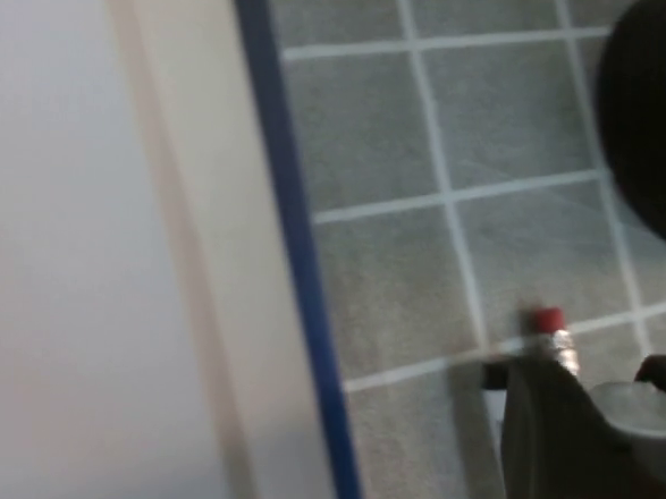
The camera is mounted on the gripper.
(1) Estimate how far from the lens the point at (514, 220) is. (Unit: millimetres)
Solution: 173 mm
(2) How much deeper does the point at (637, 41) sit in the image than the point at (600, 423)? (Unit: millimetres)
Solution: 88 mm
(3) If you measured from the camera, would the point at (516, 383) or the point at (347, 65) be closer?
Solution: the point at (516, 383)
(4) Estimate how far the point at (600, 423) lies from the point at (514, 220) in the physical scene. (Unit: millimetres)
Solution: 88 mm
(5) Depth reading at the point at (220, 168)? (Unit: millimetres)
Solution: 102 mm
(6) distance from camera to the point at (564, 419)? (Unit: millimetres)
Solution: 92 mm
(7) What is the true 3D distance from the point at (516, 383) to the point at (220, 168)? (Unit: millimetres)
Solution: 58 mm
